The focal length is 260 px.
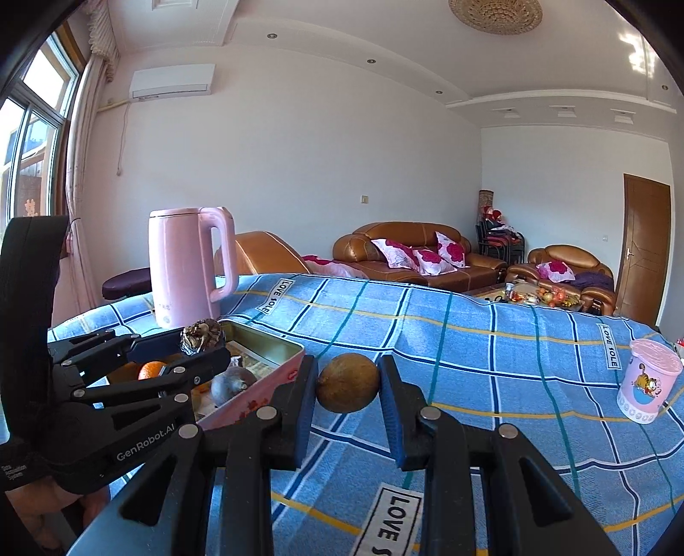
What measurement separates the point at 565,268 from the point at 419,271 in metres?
2.048

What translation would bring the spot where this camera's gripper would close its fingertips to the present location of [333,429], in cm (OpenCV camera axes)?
(-1.2, 8.9, 9.2)

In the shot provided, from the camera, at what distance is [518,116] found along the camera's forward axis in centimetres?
270.7

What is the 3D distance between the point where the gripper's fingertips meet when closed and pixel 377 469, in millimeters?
118

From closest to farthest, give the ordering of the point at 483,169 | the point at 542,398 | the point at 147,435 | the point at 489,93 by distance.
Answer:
the point at 147,435 → the point at 542,398 → the point at 489,93 → the point at 483,169

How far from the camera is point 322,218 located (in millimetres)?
2604

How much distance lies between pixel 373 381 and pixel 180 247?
422 millimetres

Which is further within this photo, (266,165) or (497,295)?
(266,165)

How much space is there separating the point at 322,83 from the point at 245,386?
305.5 cm

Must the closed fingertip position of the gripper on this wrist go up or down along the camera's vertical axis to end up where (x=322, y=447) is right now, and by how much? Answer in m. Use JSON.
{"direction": "down", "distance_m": 0.096}

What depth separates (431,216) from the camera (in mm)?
3391

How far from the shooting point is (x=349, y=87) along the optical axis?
231.6 centimetres

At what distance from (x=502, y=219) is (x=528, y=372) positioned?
4365 millimetres

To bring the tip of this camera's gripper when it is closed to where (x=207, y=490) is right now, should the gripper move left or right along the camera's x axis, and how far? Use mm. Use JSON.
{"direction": "left", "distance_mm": 39}

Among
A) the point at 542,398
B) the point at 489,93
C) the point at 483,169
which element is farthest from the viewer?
the point at 483,169

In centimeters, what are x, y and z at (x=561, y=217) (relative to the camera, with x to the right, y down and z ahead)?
(322.7, -115.1, 280.8)

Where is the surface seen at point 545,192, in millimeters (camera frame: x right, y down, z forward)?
(3089, -1578, 2949)

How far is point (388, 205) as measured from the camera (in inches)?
117.33

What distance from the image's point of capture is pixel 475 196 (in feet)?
12.598

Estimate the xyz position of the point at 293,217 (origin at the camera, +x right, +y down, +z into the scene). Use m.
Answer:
(-0.496, -0.751, 2.443)

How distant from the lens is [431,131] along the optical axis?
3062 millimetres

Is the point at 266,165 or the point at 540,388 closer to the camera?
the point at 540,388

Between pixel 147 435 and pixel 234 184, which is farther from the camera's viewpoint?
pixel 234 184

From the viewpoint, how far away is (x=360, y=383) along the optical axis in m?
0.106

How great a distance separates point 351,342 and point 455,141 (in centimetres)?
421.7

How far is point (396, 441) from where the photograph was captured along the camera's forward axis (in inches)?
2.76

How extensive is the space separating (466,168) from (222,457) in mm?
4566
